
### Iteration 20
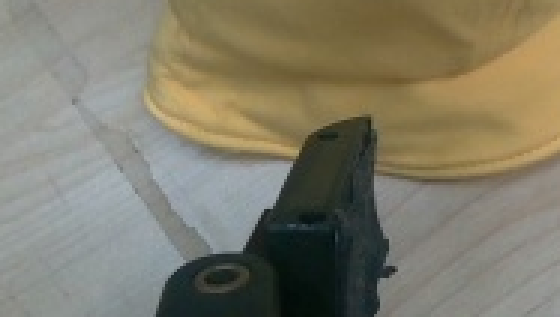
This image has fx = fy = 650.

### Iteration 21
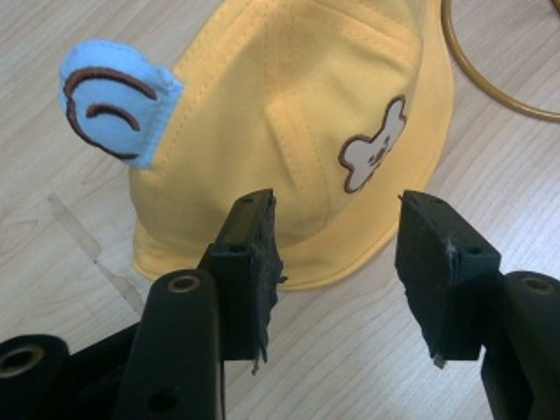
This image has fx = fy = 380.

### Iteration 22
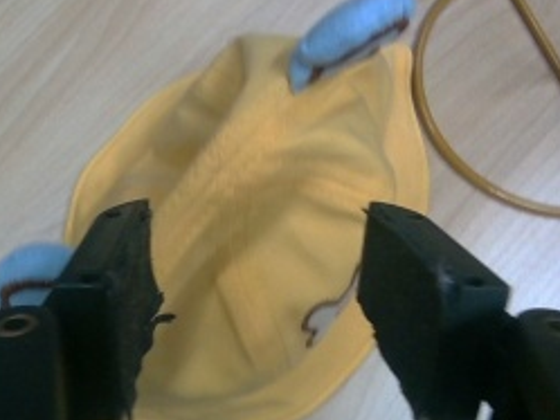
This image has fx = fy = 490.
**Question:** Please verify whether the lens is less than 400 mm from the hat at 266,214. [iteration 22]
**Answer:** Yes.

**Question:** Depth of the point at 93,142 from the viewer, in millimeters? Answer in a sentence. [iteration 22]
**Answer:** The distance between the lens and the point at 93,142 is 278 mm.

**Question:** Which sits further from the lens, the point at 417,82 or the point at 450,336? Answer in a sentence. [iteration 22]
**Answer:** Comparing the point at 417,82 and the point at 450,336, the more distant object is the point at 417,82.

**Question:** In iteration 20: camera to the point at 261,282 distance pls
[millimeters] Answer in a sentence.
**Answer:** From the lens, the point at 261,282 is about 75 mm away.

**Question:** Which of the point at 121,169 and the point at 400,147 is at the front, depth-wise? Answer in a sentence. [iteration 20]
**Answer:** Of the point at 400,147 and the point at 121,169, the one nearer the lens is the point at 400,147.

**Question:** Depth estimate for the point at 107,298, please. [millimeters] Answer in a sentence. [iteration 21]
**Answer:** The range from the camera to the point at 107,298 is 244 mm.

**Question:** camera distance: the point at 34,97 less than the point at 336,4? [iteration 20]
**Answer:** No.

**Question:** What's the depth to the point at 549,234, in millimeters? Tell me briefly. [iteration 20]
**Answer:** The point at 549,234 sits 190 mm from the camera.

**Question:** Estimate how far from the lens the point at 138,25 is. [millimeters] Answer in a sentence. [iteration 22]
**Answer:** The image puts the point at 138,25 at a depth of 295 mm.

